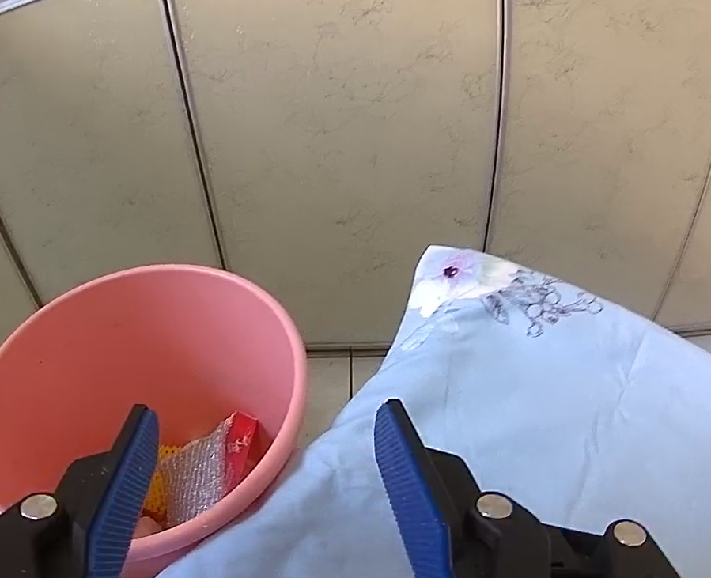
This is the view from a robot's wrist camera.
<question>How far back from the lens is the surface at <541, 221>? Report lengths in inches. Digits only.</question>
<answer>27.1</answer>
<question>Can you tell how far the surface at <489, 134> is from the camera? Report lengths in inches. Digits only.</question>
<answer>23.6</answer>
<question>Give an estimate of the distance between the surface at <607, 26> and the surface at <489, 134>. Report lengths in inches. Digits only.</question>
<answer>8.9</answer>
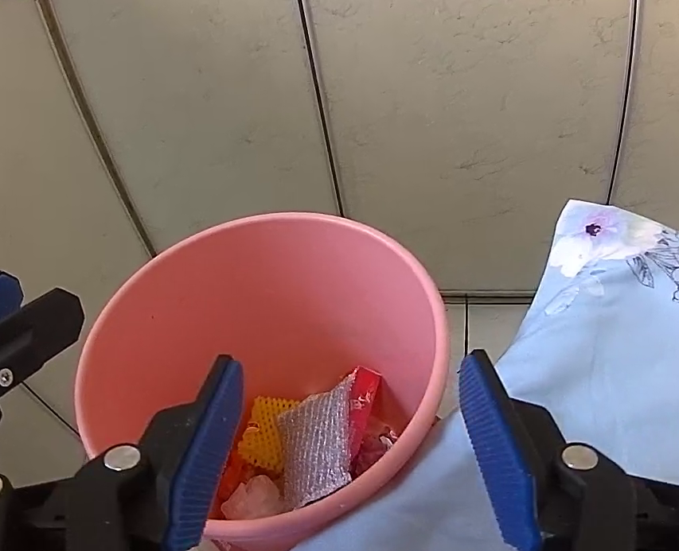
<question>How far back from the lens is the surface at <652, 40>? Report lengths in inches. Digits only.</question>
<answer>17.5</answer>
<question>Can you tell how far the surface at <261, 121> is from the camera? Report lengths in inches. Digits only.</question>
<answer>25.2</answer>
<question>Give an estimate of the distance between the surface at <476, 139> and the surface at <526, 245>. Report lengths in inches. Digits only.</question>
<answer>8.1</answer>
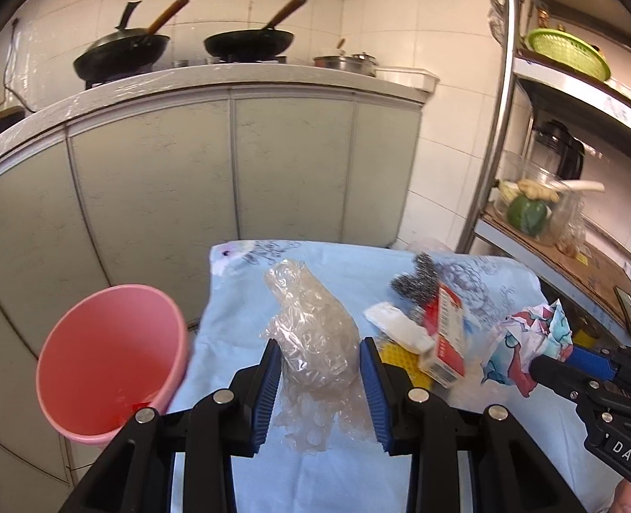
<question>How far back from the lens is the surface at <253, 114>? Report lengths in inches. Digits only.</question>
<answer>23.5</answer>
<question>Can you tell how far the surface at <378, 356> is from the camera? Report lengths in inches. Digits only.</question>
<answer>3.9</answer>
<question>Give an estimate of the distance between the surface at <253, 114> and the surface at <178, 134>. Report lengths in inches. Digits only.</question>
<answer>7.6</answer>
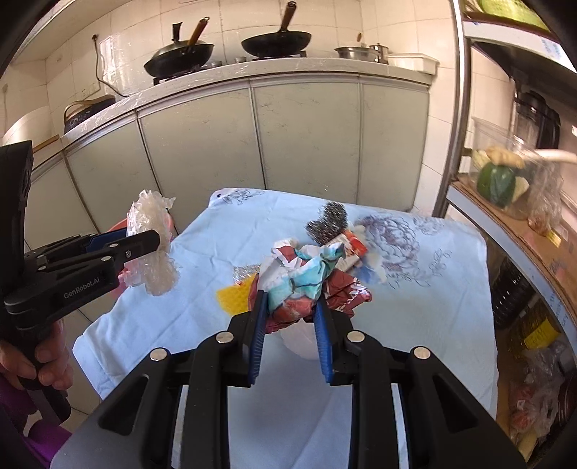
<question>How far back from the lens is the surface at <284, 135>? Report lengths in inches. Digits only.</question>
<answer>28.3</answer>
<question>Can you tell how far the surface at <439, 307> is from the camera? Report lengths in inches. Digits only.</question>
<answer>8.7</answer>
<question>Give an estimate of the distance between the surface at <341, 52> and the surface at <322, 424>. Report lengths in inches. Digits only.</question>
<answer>43.1</answer>
